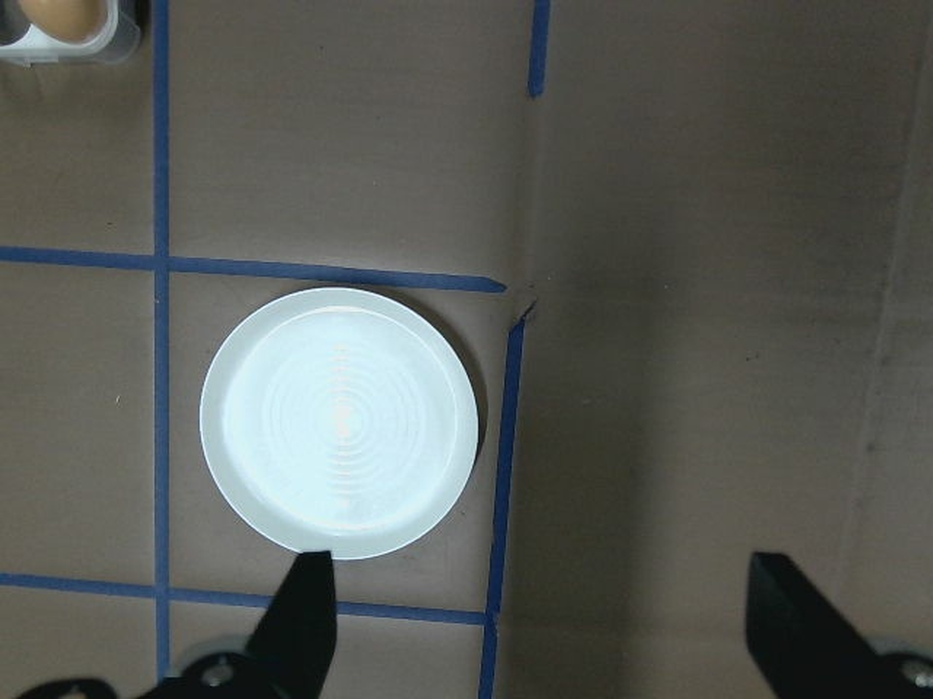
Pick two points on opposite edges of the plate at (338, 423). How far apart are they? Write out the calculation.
Real span ≈ 18.3 cm
Opposite edges: (200, 396), (476, 449)
Span in the image = √((476 - 200)² + (449 - 396)²) = 281 px
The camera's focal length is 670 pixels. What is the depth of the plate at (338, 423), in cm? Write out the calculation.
Distance from the camera = focal length × real span / span in the image = 670 × 18.3 / 281 = 43.6 cm
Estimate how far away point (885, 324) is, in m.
0.430
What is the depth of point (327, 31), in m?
0.416
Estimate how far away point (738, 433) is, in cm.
44.4
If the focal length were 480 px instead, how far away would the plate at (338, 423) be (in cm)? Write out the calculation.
Distance from the camera = focal length × real span / span in the image = 480 × 18.3 / 281 = 31.3 cm
